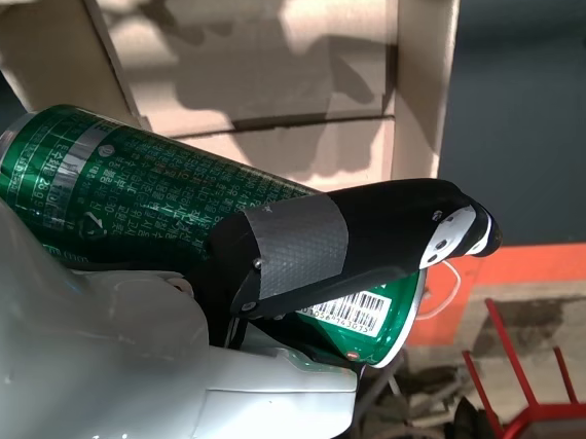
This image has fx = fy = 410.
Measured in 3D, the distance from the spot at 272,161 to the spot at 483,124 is 7 inches.
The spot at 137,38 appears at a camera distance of 10 inches.
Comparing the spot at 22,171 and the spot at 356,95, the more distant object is the spot at 356,95.
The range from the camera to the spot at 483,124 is 12 inches.
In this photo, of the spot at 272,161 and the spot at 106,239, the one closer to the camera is the spot at 106,239.
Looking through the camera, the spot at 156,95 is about 11 inches away.
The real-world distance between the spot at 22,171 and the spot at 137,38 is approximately 7 inches.
